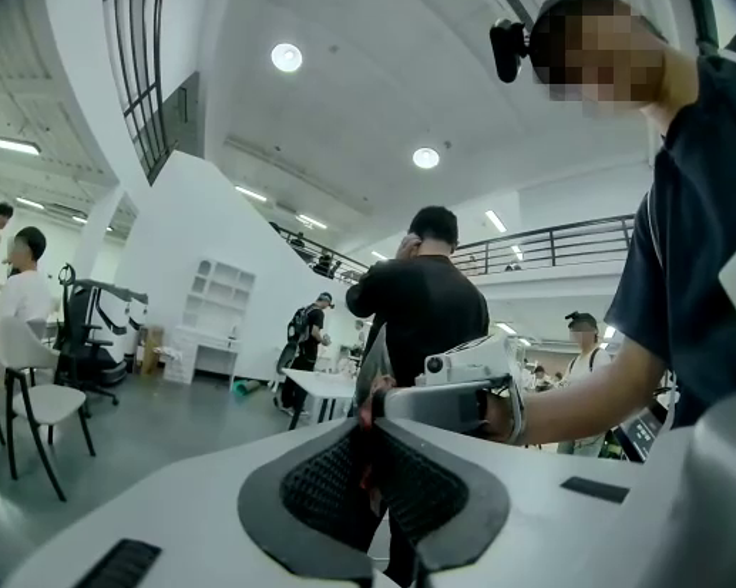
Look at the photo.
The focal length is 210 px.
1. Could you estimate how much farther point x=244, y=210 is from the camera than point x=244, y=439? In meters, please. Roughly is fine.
about 2.1 m
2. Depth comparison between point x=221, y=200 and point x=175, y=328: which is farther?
point x=221, y=200
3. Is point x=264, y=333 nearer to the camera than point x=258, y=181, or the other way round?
point x=264, y=333
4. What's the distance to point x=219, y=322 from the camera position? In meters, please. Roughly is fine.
about 3.4 m
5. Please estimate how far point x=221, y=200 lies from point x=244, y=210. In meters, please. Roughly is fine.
about 0.5 m
